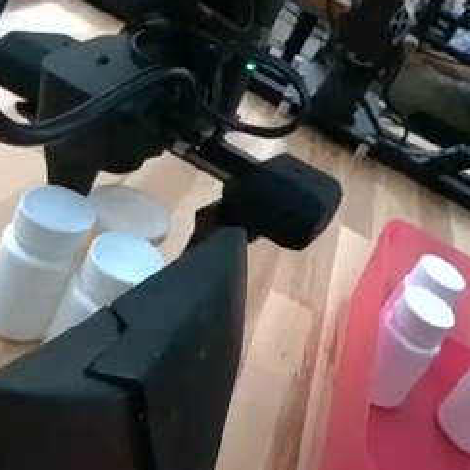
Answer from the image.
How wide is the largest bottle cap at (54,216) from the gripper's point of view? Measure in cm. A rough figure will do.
3 cm.
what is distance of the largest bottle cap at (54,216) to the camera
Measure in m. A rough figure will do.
0.29 m.
